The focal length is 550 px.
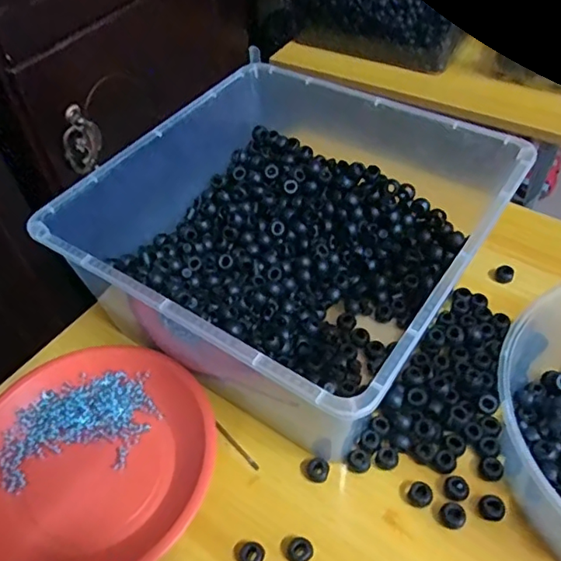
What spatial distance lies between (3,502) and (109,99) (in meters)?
0.436

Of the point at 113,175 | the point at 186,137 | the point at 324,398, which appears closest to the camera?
the point at 324,398

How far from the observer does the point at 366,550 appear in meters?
0.387

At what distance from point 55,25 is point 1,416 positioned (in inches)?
14.65

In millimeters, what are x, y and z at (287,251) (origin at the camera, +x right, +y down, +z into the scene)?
(6, -29, 535)

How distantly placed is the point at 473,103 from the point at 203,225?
1.537 feet

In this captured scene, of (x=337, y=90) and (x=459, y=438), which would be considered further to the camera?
(x=337, y=90)

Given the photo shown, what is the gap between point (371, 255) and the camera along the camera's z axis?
0.536 m

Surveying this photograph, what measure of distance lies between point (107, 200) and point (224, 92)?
161 mm

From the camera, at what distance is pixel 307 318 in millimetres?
498

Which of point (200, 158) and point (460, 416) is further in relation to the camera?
point (200, 158)

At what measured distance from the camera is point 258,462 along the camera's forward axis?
0.429m

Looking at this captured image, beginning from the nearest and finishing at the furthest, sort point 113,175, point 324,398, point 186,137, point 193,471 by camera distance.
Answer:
point 324,398, point 193,471, point 113,175, point 186,137

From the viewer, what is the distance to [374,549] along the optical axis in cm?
38.7

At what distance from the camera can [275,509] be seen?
0.406 m

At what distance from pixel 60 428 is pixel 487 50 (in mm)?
744

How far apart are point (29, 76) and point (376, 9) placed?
48.9 cm

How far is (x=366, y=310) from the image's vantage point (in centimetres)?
50.8

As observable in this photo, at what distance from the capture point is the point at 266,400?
0.463m

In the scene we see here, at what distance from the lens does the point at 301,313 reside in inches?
19.75

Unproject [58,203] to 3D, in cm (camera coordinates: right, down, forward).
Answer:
(-17.8, -6.1, 43.7)

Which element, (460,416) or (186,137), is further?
(186,137)

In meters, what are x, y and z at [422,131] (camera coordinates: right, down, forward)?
(0.128, -0.135, 0.493)
